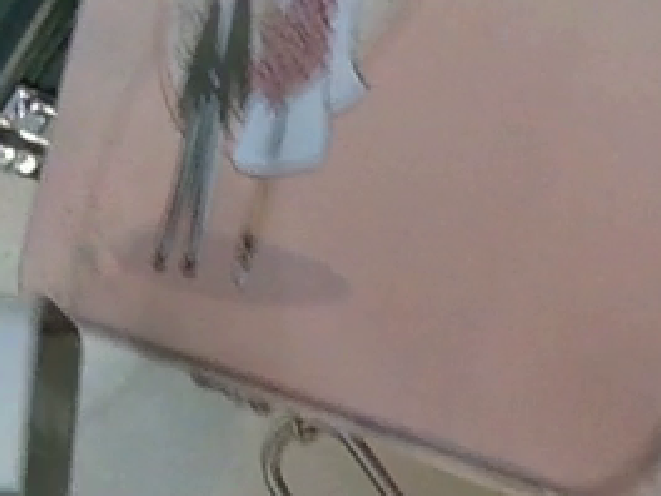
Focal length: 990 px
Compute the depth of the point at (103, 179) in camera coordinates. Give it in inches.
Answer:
Approx. 9.9 in.
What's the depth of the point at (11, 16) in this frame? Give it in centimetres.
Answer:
Approx. 43.1 cm.
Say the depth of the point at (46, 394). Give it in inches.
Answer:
Approx. 7.8 in.
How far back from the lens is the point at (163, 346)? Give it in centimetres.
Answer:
Approx. 20.4 cm.
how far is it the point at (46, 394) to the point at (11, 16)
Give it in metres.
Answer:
Approx. 0.273 m.
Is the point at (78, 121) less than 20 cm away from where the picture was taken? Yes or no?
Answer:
No.
